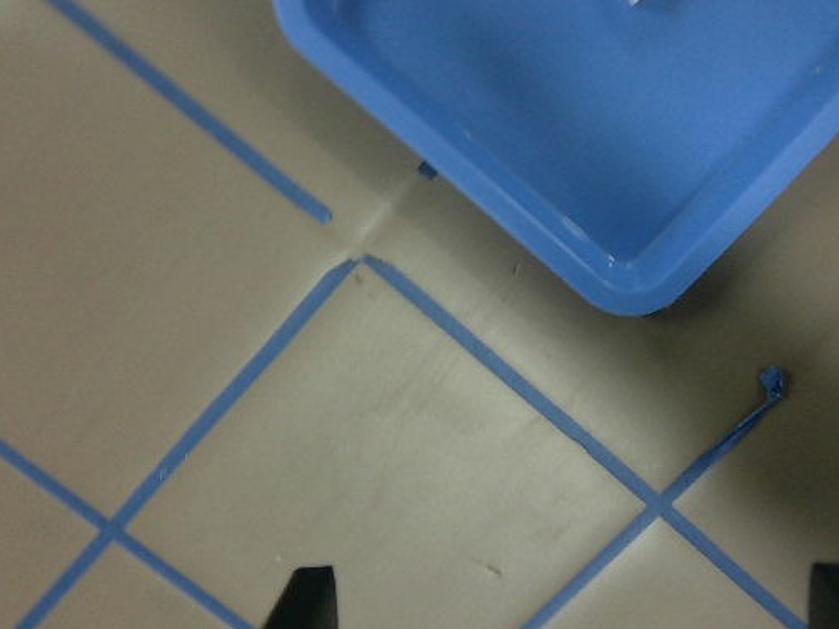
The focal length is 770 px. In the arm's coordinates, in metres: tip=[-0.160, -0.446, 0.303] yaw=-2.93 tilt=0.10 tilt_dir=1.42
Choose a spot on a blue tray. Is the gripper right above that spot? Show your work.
Blue tray: pixel (621, 134)
Where the gripper would land: (559, 283)
Gap right in the image ~ 0.037 m
Gap up in the image ~ 0.086 m
Image right, in the arm's axes = (cos(yaw), sin(yaw)) = (cos(-2.93), sin(-2.93)) = (-0.978, -0.210)
Image up, in the arm's axes = (-sin(yaw), cos(yaw)) = (0.210, -0.978)
Move = gap right * image right + gap up * image up = 0.037 * (-0.978, -0.210) + 0.086 * (0.210, -0.978) = (-0.018, -0.092) m
Target = tip + move = (-0.160, -0.446) + (-0.018, -0.092) = (-0.178, -0.538) m
Distance to move = sqrt((-0.018)**2 + (-0.092)**2) = 0.094 m
Lined up (within 0.02 m)? 0.094 >= 0.02, so no
